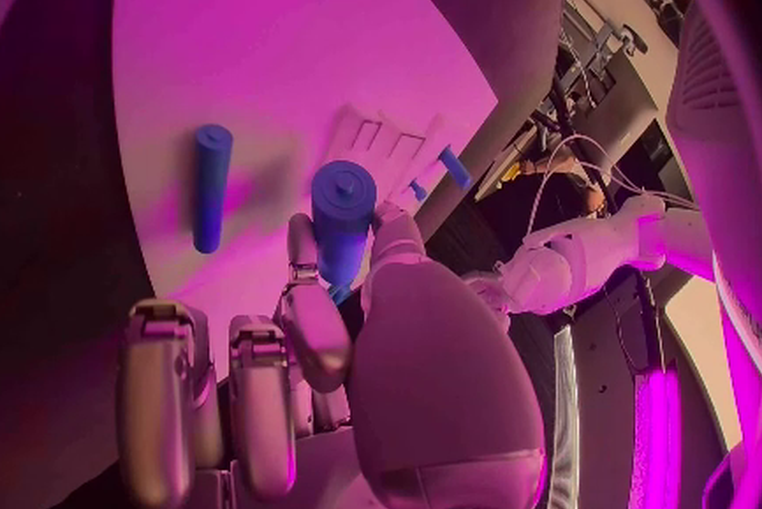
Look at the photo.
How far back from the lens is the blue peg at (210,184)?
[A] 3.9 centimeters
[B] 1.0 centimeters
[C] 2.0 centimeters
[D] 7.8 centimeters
D
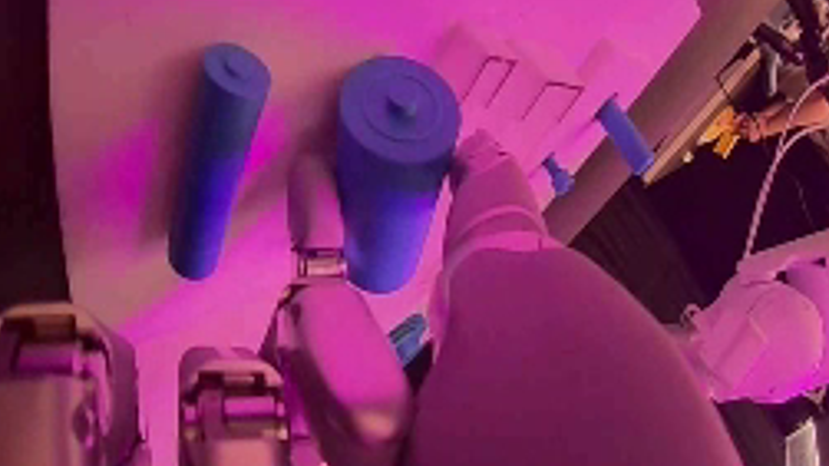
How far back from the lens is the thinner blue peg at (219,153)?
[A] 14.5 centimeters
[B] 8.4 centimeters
B
